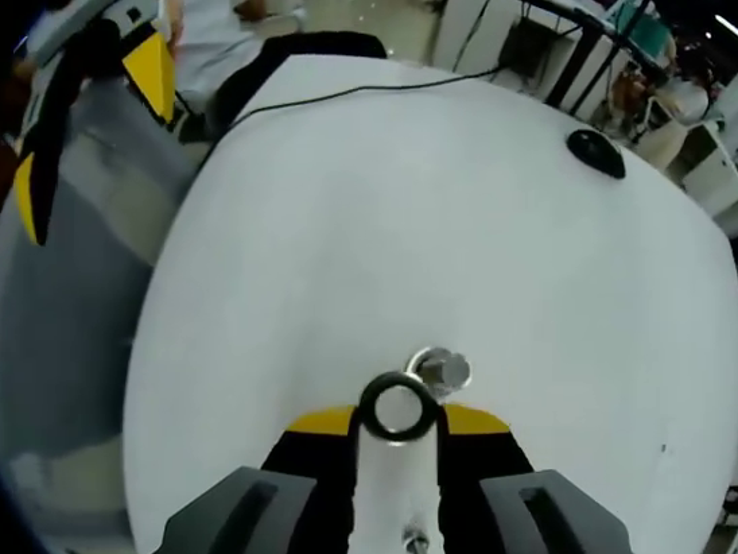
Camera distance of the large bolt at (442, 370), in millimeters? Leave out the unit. 130
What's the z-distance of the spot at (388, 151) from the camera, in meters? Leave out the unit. 0.26
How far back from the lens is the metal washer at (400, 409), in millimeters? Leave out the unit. 182
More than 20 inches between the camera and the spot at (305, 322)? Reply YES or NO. NO.
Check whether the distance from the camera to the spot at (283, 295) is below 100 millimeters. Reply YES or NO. NO.
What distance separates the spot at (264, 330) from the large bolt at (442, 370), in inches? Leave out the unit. 5
